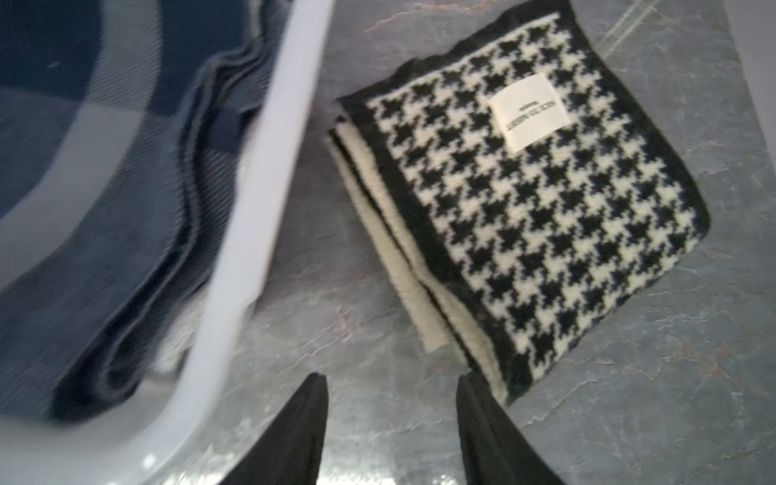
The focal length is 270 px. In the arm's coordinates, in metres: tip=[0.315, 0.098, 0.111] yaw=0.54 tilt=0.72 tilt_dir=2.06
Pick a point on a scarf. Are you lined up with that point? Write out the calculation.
Scarf: at (83, 167)
Going straight down, the gripper lands at: (381, 355)
Gap right in the image: about -0.158 m
Gap up in the image: about 0.092 m
Image right, in the arm's axes = (cos(yaw), sin(yaw)) = (cos(0.54), sin(0.54)) = (0.858, 0.514)
Image up, in the arm's axes = (-sin(yaw), cos(yaw)) = (-0.514, 0.858)
Move = gap right * image right + gap up * image up = -0.158 * (0.858, 0.514) + 0.092 * (-0.514, 0.858) = (-0.183, -0.002) m
New position = tip + move = (0.315, 0.098) + (-0.183, -0.002) = (0.132, 0.096) m
Length of the move = sqrt((-0.183)^2 + (-0.002)^2) = 0.183 m
Lined up (within 0.02 m)? 0.183 >= 0.02, so no
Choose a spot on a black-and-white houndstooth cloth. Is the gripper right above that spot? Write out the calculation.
Black-and-white houndstooth cloth: at (524, 201)
Going straight down, the gripper lands at: (381, 355)
Gap right in the image: about 0.089 m
Gap up in the image: about 0.092 m
Image right, in the arm's axes = (cos(yaw), sin(yaw)) = (cos(0.54), sin(0.54)) = (0.858, 0.514)
Image up, in the arm's axes = (-sin(yaw), cos(yaw)) = (-0.514, 0.858)
Move = gap right * image right + gap up * image up = 0.089 * (0.858, 0.514) + 0.092 * (-0.514, 0.858) = (0.029, 0.125) m
New position = tip + move = (0.315, 0.098) + (0.029, 0.125) = (0.344, 0.223) m
Length of the move = sqrt(0.029^2 + 0.125^2) = 0.128 m
Lined up (within 0.02 m)? 0.128 >= 0.02, so no
